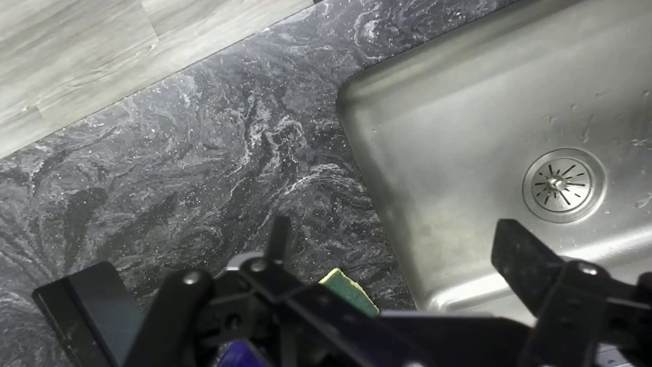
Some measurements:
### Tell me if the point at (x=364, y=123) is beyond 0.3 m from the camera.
Yes

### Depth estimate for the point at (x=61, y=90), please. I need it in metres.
1.356 m

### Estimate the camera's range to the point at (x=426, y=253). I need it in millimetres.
611 mm

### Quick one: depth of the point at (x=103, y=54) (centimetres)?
130.9 cm

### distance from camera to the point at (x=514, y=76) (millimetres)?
526 mm

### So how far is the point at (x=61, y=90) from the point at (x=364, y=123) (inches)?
51.7 in

